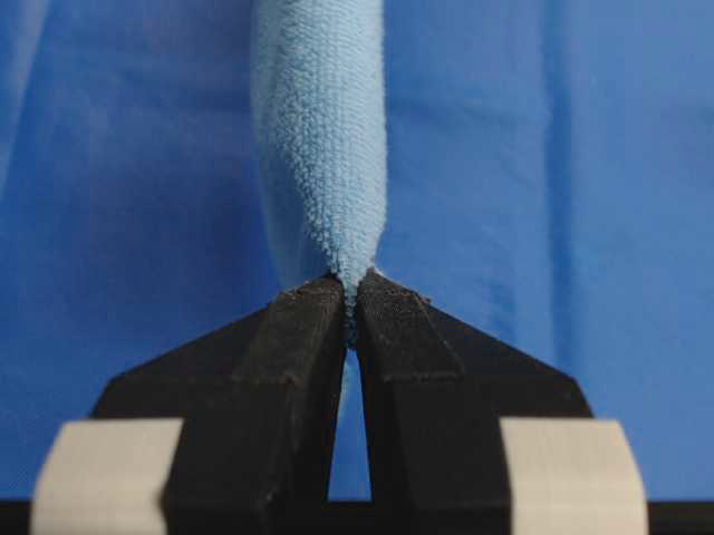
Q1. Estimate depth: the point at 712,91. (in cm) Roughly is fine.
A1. About 39 cm.

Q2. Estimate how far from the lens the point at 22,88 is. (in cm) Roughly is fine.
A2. It's 38 cm away.

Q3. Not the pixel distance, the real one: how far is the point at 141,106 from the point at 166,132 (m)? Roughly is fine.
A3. Best guess: 0.02 m.

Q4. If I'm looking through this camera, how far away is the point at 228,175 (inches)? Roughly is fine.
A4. About 14 in from the camera.

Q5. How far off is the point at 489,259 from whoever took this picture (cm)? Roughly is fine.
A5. Close to 35 cm.

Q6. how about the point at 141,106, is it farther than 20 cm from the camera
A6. Yes

